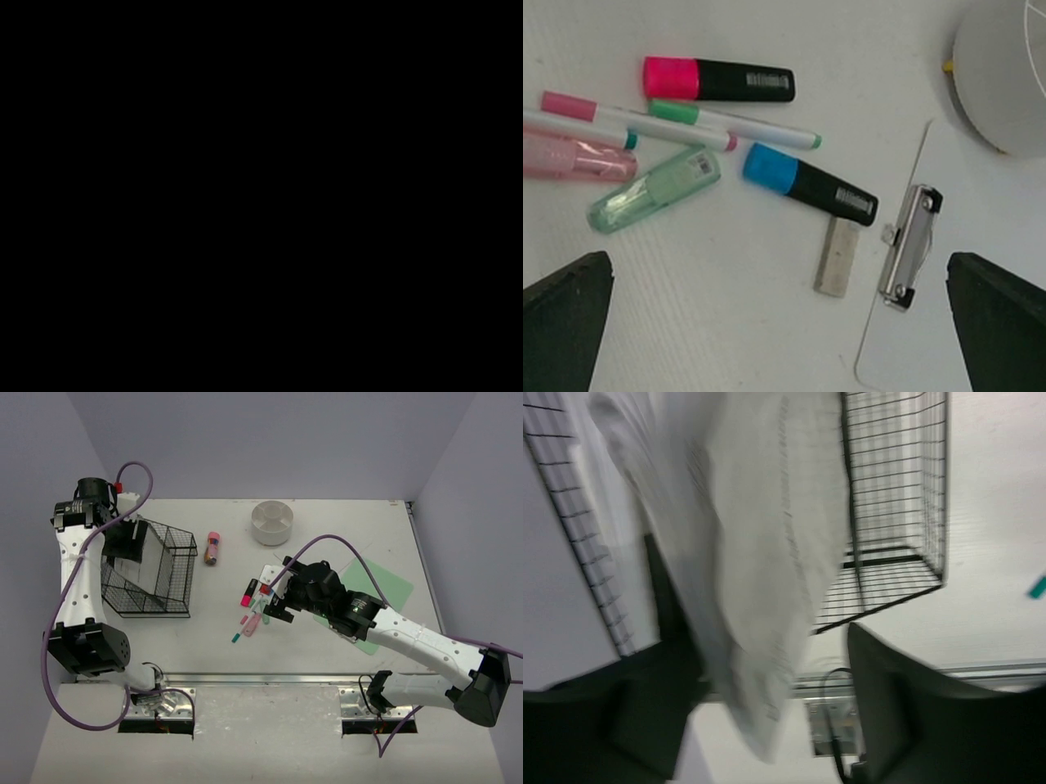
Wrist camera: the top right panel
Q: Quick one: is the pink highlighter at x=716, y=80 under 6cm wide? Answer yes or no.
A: yes
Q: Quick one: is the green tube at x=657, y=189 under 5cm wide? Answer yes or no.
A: yes
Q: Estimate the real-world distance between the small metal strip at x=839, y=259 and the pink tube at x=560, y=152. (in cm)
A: 19.6cm
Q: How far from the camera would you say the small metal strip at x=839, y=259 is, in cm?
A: 40.1cm
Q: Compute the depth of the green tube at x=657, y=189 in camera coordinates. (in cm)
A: 34.6cm
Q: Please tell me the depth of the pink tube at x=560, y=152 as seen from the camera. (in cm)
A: 32.5cm
